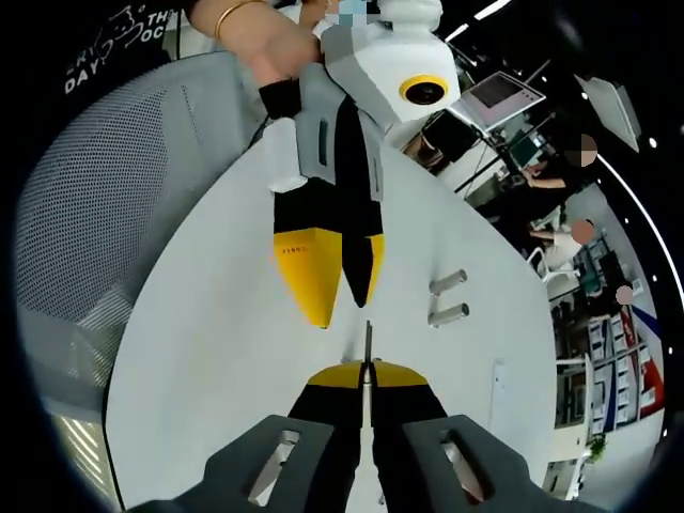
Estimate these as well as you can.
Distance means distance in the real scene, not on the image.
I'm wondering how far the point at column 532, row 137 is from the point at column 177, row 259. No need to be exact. About 2108 mm
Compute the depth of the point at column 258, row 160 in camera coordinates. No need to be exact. About 296 mm
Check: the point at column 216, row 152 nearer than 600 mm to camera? Yes
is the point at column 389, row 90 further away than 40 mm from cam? Yes
